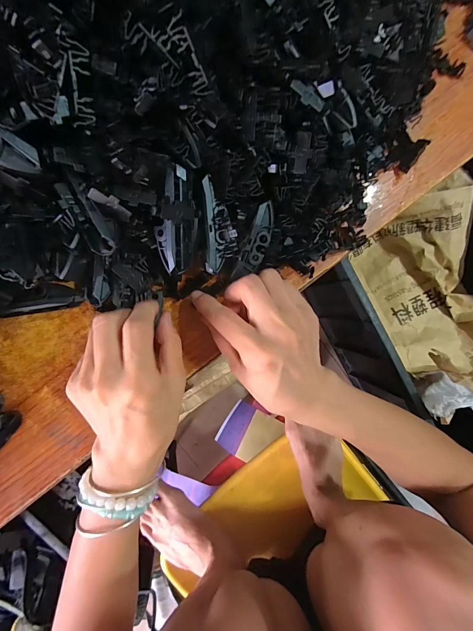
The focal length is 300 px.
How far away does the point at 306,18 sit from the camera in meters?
0.201

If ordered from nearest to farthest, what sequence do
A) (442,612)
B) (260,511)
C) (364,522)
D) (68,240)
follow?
(442,612)
(68,240)
(364,522)
(260,511)

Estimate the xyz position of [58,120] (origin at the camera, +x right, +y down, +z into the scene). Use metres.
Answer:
(-0.094, -0.103, 0.160)

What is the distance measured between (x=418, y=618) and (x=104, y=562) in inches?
8.43

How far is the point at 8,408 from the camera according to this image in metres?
0.245

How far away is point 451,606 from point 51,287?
0.312 metres

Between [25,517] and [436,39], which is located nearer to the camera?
[436,39]

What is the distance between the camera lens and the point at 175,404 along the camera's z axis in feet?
0.736

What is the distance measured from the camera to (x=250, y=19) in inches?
6.90

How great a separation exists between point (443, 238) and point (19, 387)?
84.6cm

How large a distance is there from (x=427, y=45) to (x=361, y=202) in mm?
142

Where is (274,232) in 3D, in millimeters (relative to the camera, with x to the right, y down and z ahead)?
(30, -66, 242)

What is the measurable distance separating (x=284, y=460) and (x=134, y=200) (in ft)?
1.440

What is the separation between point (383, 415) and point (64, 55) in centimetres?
32.6

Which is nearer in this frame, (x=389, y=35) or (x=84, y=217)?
(x=84, y=217)

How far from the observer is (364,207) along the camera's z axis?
0.274 metres

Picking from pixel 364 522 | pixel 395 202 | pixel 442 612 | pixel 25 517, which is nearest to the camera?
pixel 442 612

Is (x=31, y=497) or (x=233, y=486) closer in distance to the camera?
(x=31, y=497)

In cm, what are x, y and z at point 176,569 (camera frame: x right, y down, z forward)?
(-9.0, 38.1, 45.6)

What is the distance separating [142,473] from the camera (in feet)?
0.735

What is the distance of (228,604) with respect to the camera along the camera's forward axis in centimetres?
23.7

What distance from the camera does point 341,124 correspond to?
23.7 centimetres

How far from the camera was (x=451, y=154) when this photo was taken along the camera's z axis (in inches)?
11.22
